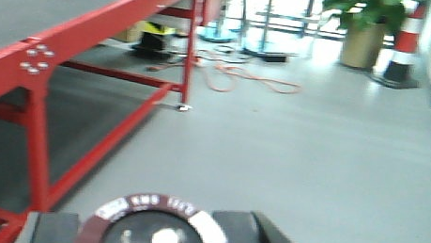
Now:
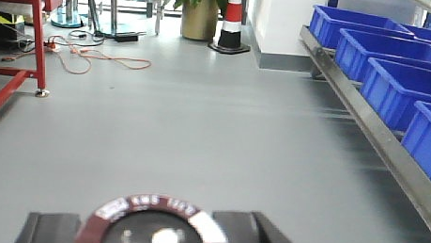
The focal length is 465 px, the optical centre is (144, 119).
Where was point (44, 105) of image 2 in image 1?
[184, 119]
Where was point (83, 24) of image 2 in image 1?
[230, 40]
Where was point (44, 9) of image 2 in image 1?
[200, 24]
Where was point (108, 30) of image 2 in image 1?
[256, 48]
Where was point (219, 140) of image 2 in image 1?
[371, 183]
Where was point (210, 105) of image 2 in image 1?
[365, 142]
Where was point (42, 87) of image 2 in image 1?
[185, 101]
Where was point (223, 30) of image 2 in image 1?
[391, 61]
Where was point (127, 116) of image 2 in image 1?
[268, 140]
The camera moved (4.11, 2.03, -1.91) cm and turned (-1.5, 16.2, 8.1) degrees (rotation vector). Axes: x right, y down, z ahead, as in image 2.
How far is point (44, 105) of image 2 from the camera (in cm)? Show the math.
Match in image 1: (184, 119)
Lens distortion: small
Without the rotation = (184, 119) rotated by (1.5, -16.2, -8.1) degrees = (50, 110)
Disparity in x = 50 - 44 = 6 px, too small to triangulate
Depth ≈ 249.9 cm
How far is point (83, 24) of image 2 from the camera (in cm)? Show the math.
Match in image 1: (230, 40)
Lens distortion: small
Without the rotation = (230, 40) rotated by (1.5, -16.2, -8.1) degrees = (85, 26)
Disparity in x = 85 - 83 = 2 px, too small to triangulate
Depth ≈ 362.4 cm
